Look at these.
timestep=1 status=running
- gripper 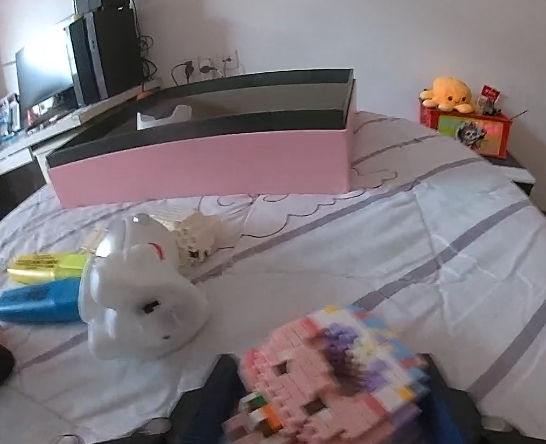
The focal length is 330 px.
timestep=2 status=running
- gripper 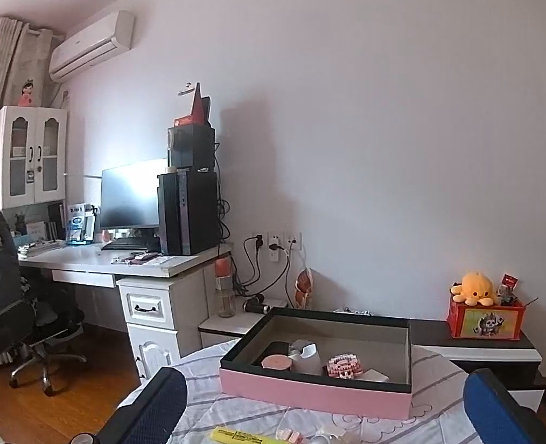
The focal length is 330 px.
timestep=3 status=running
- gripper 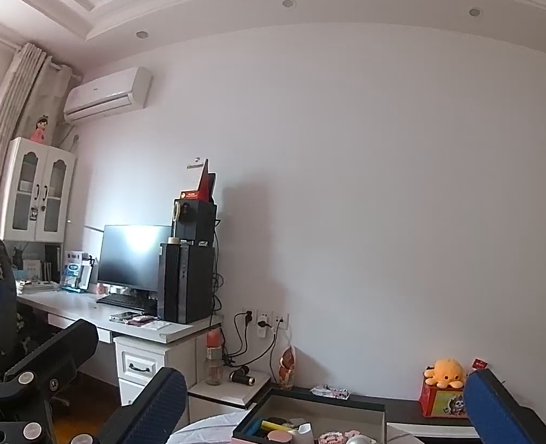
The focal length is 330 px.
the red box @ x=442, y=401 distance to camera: 1175 mm.
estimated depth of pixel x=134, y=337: 1296 mm.
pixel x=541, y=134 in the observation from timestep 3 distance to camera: 1391 mm.
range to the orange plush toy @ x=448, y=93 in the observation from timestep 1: 970 mm.
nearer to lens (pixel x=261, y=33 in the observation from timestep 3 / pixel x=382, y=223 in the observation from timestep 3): Pixel x=382, y=223 in the observation from timestep 3.
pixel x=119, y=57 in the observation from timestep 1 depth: 1114 mm.
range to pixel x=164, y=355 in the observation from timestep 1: 126 mm.
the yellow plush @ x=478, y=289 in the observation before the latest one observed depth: 1144 mm.
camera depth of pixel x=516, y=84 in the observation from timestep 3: 1465 mm.
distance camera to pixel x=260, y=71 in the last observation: 1924 mm.
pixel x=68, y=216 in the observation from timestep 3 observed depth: 2266 mm.
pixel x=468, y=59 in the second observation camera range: 1250 mm.
